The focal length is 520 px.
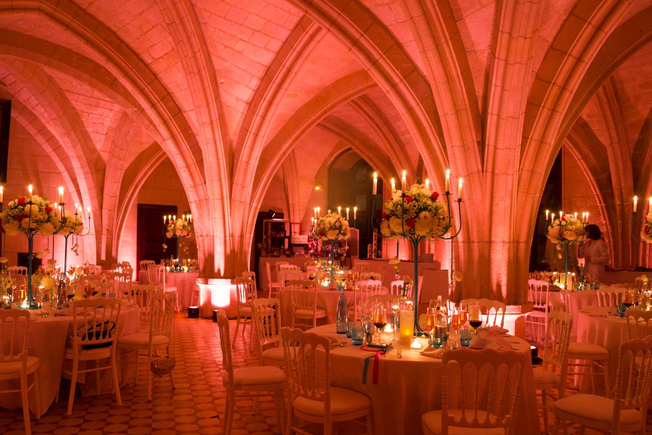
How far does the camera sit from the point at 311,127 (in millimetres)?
11156

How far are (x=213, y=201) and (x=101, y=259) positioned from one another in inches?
212

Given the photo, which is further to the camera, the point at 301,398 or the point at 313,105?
the point at 313,105

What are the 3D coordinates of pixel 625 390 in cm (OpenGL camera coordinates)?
(277, -160, -480)

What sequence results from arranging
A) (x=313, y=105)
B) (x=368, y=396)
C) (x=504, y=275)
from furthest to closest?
(x=313, y=105), (x=504, y=275), (x=368, y=396)

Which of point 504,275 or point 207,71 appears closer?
point 504,275

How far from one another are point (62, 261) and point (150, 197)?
128 inches

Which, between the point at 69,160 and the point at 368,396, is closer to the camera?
the point at 368,396

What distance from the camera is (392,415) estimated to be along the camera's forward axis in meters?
3.37

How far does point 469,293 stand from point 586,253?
11.7 ft

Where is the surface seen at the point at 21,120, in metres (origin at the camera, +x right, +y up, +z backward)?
(-7.60, 2.41, -12.93)

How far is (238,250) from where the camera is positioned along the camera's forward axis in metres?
10.5

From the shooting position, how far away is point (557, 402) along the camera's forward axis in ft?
11.6

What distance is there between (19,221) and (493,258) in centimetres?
565

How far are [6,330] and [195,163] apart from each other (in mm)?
5903

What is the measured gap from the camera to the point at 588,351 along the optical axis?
16.3 feet

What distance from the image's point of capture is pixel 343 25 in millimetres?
6941

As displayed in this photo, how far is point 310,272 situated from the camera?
8805 mm

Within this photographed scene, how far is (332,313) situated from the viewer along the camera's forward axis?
7.48 metres

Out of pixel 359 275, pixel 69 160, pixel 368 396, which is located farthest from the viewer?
pixel 69 160

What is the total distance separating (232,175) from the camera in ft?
34.1

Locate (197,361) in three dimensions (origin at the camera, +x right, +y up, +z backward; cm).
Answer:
(-169, -189, -683)

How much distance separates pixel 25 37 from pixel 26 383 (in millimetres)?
7878
